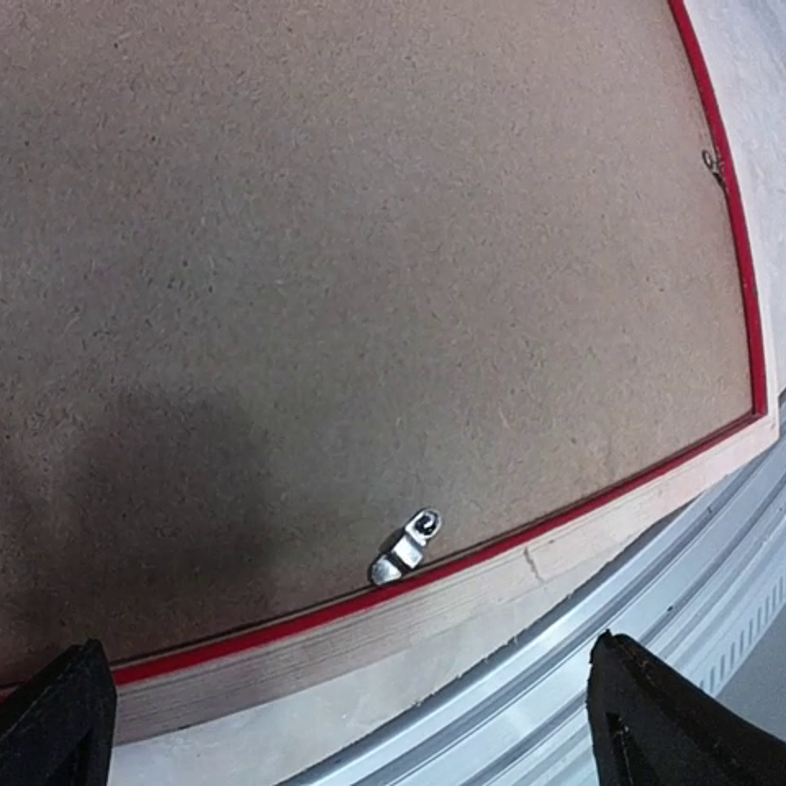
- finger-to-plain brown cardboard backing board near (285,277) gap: 8.7cm
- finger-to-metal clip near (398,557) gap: 4.7cm
